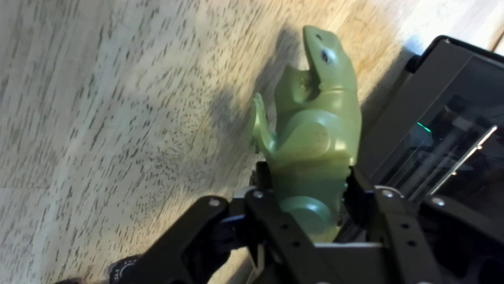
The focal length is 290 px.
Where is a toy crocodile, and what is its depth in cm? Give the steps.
Location: (310, 149)
Edges: (250, 125), (359, 140)
Apparent size = √((359 − 250)² + (140 − 125)²) = 110 px
Physical size ≈ 5.4 cm
Distance from the camera = focal length × physical size ÷ apparent size = 290 × 5.4 ÷ 110 = 14.2 cm
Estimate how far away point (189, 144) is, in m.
0.177
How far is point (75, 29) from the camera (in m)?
0.110
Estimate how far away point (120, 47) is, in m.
0.123
